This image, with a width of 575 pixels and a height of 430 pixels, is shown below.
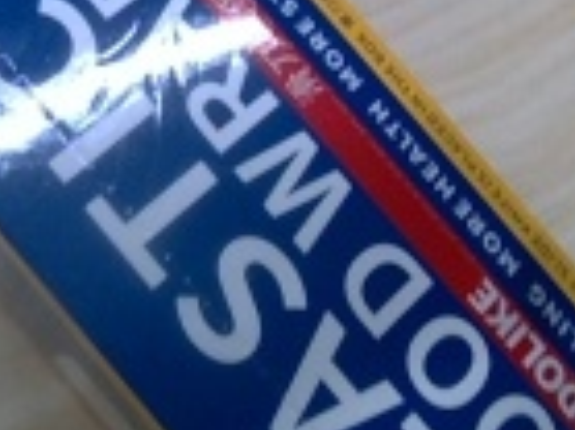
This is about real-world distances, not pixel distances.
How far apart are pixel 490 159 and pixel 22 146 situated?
0.109 metres

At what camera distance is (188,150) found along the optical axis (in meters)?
0.099

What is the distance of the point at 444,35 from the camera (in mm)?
180

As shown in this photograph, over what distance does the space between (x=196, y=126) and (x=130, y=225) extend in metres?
0.014

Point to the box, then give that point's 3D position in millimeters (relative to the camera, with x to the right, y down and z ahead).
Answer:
[241,200], at (-5, -2, 100)

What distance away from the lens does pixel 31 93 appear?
0.093m

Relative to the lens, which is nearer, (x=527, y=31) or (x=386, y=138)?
(x=386, y=138)

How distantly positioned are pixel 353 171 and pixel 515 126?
0.085 metres

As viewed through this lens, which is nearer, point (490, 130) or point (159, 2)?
point (159, 2)

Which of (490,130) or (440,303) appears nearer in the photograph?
(440,303)

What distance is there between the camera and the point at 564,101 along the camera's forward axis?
7.40 inches

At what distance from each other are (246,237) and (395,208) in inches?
0.72

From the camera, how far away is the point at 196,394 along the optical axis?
0.313 feet

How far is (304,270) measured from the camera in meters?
0.102

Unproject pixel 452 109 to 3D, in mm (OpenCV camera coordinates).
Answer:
(30, -20, 178)

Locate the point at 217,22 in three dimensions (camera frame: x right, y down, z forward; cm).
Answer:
(-0.8, -2.2, 10.2)

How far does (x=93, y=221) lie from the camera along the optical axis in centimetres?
9.4

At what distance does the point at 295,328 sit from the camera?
10.0 centimetres
